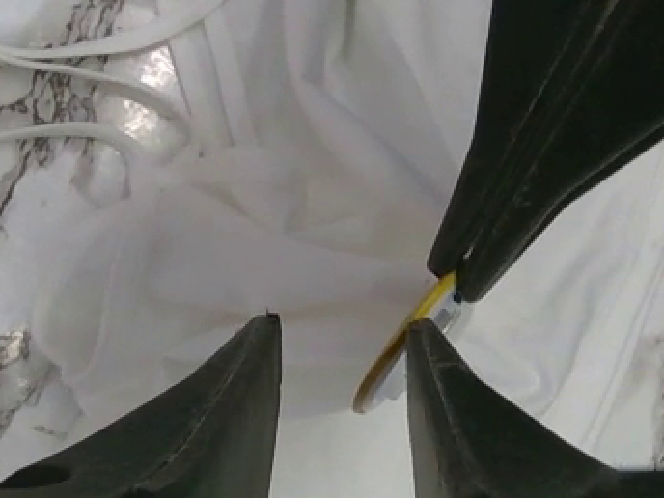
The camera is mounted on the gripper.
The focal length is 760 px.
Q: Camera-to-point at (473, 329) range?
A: 28.8 centimeters.
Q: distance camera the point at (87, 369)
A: 24.4 centimeters.
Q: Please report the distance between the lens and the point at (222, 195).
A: 25.7 centimeters.
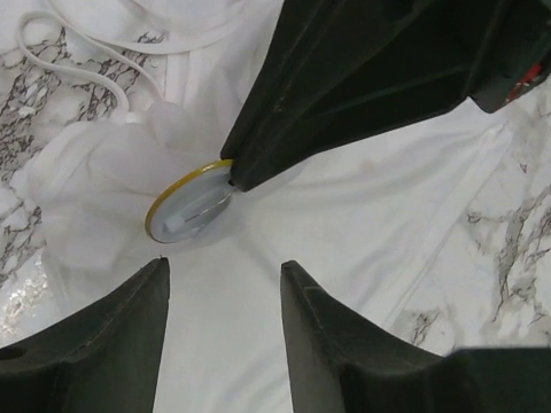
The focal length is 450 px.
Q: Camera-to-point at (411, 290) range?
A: 32.4 centimeters.
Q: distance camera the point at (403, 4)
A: 9.8 centimeters.
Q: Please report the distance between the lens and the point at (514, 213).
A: 37.1 centimeters.
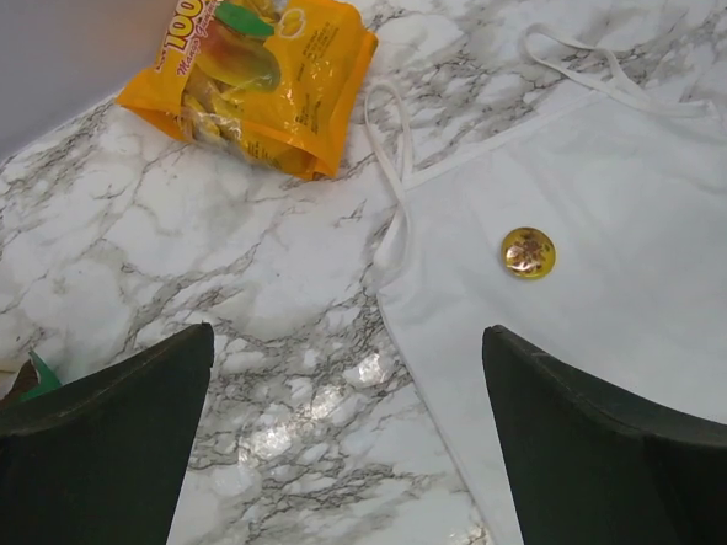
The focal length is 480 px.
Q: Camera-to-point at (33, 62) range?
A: 38.0 centimeters.
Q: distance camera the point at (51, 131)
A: 43.9 centimeters.
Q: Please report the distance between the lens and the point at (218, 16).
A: 37.7 centimeters.
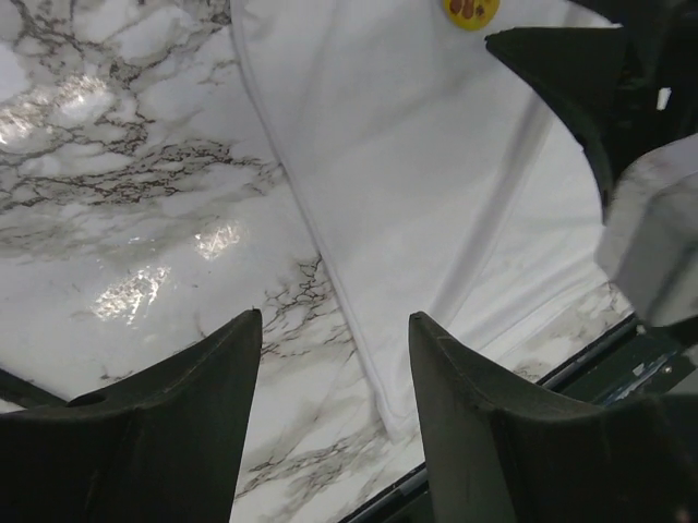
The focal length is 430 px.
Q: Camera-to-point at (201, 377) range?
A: 9.0 centimeters.
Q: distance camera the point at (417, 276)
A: 28.0 centimeters.
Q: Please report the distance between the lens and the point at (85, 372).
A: 21.7 centimeters.
